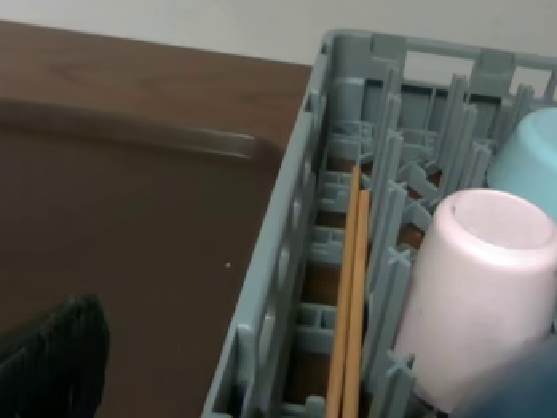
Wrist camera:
Is the pale pink cup seen at (477, 313) still farther away than 0.2 m along the line the tool tip is pointing?
No
how much do we shift the wrist sideways to center the fingers on the pale pink cup seen at (477, 313)
Around 0.051 m right.
